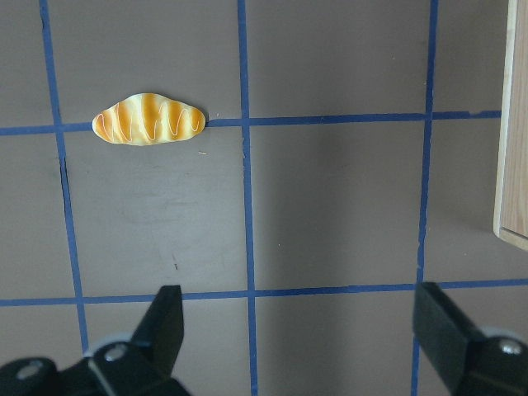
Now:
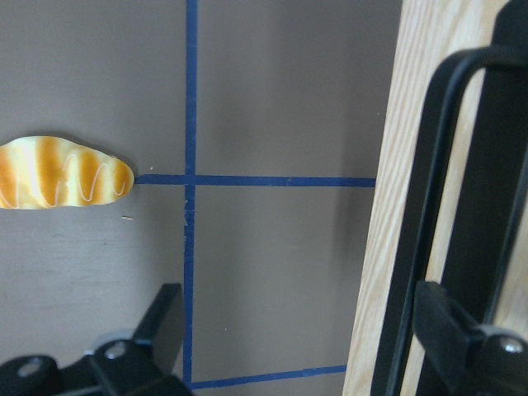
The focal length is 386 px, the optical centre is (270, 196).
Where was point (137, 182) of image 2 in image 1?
[208, 125]
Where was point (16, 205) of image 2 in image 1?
[130, 139]
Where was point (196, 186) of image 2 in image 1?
[250, 127]
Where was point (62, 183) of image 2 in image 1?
[158, 122]
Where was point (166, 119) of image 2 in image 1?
[226, 77]
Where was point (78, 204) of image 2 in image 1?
[169, 138]
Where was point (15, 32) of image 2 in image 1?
[128, 27]
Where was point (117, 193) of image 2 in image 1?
[194, 129]
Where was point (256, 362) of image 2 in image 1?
[308, 277]
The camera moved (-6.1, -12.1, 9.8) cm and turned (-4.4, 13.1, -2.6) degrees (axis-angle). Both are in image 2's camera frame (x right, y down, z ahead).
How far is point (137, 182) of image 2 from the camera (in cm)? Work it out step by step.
Same point in image 1: (208, 125)
Lens distortion: small
Corrected for the turn = (208, 125) rotated by (4.4, -13.1, 2.6) degrees = (115, 83)
Parallax in y = 83 − 182 = -99 px
Pixels from centre = 83 − 196 = -113 px
Depth = (focal length × move down − pixels from centre × move ahead) / parallax = (386 × (-12.1) − (-113) × 9.8) / (-99) = (-4670.6 − (-1107.4)) / (-99) = -3563.2 / (-99) = 36.0 cm
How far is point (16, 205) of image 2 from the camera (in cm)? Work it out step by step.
Same point in image 1: (130, 139)
Lens distortion: small
Corrected for the turn = (130, 139) rotated by (4.4, -13.1, 2.6) degrees = (20, 90)
Parallax in y = 90 − 205 = -115 px
Pixels from centre = 90 − 196 = -106 px
Depth = (focal length × move down − pixels from centre × move ahead) / parallax = (386 × (-12.1) − (-106) × 9.8) / (-115) = (-4670.6 − (-1038.8)) / (-115) = -3631.8 / (-115) = 31.6 cm
